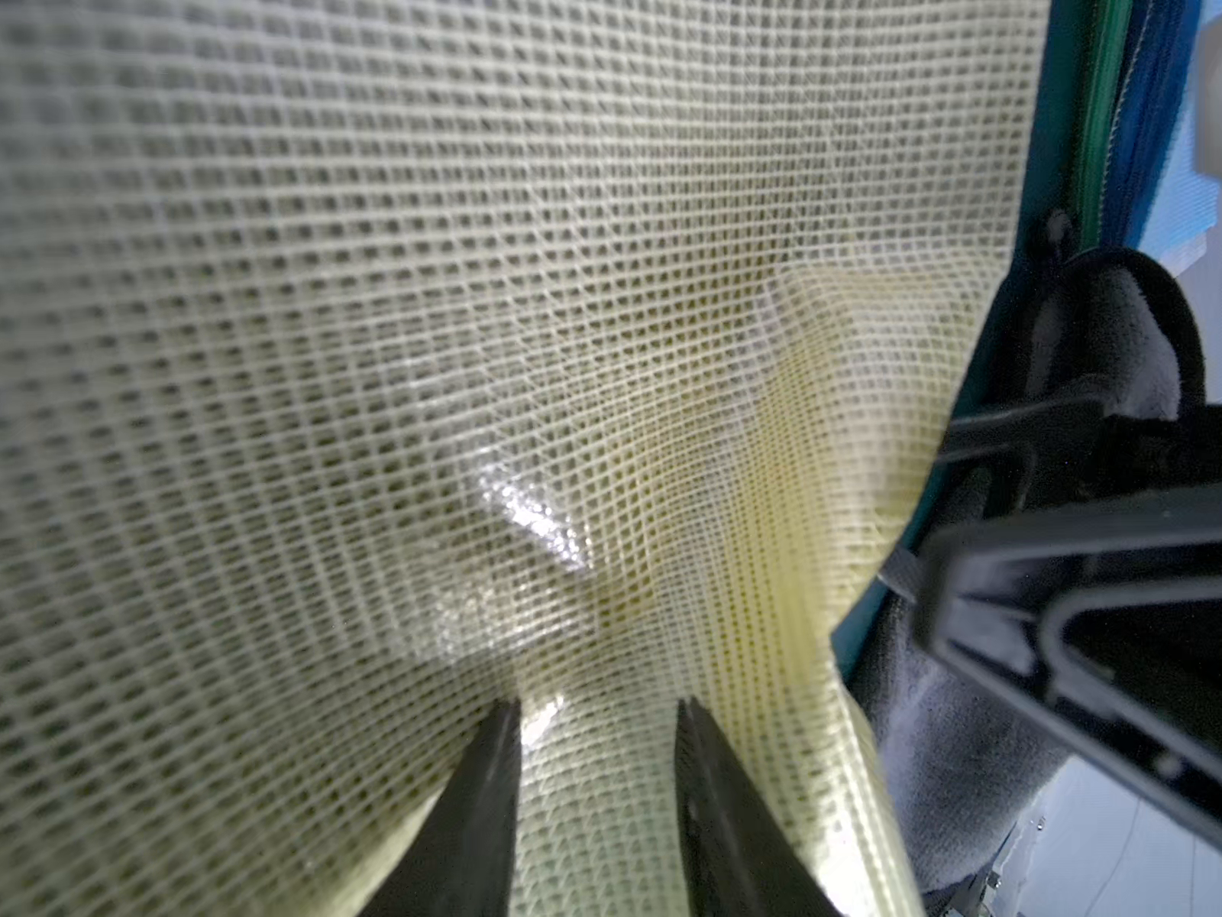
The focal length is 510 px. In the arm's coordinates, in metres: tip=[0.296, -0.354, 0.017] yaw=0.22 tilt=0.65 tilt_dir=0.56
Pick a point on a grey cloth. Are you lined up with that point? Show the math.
Grey cloth: at (971, 759)
Going straight down, the gripper lands at: (575, 705)
Error right in the picture ~ 0.167 m
Error up in the picture ~ -0.091 m
Picture right, in the arm's axes = (cos(yaw), sin(yaw)) = (cos(0.22), sin(0.22)) = (0.976, 0.218)
Picture up, in the arm's axes = (-sin(yaw), cos(yaw)) = (-0.218, 0.976)
Move = error right * picture right + error up * picture up = 0.167 * (0.976, 0.218) + (-0.091) * (-0.218, 0.976) = (0.183, -0.052) m
Target = tip + move = (0.296, -0.354) + (0.183, -0.052) = (0.479, -0.406) m
Length of the move = sqrt(0.183**2 + (-0.052)**2) = 0.190 m
Lined up (within 0.02 m)? 0.190 >= 0.02, so no
